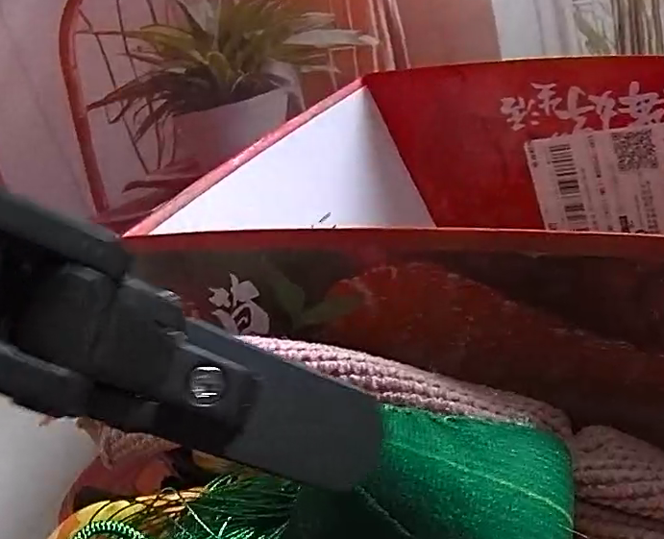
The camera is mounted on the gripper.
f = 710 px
[request] Of point 212,3 and point 355,368, which has the smaller depth? Answer in a sentence.
[reply] Point 355,368 is closer.
[request] What's the camera depth reading for point 208,363 in inches? Answer in a sentence.
[reply] The camera is 3.7 inches from point 208,363.
[request] the depth at point 221,321 in inches? Answer in a sentence.
[reply] I'd say 11.1 inches.
[request] From this vantage point, how far off is point 91,48 in inches? Answer in a sentence.
[reply] Its depth is about 32.6 inches.
[request] Tell me the distance from the camera to point 287,316. Give it in inches. Answer in a sentence.
[reply] The depth is 10.3 inches.
[request] Estimate the distance from the camera to point 371,265. Give it in inches. Tell me briefly.
[reply] 9.0 inches or so.
[request] Now find how far point 355,368 is from point 221,321. Give it in inches. Tell me briefly.
[reply] Around 3.8 inches.
